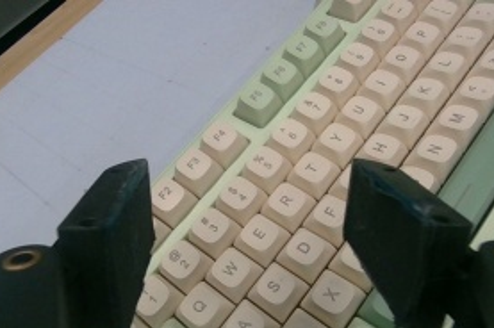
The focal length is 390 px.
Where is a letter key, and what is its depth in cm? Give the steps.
Pixel: (316, 161)
Opposite edges: (298, 163), (329, 184)
Span in pixels = √((329 - 298)² + (184 - 163)²) = 37 px
Actual span ≈ 1.6 cm
Distance = focal length × actual span / span in pixels = 390 × 1.6 / 37 = 16.9 cm
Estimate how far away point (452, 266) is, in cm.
7.9
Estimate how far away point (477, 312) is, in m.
0.073
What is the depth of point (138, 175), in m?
0.101
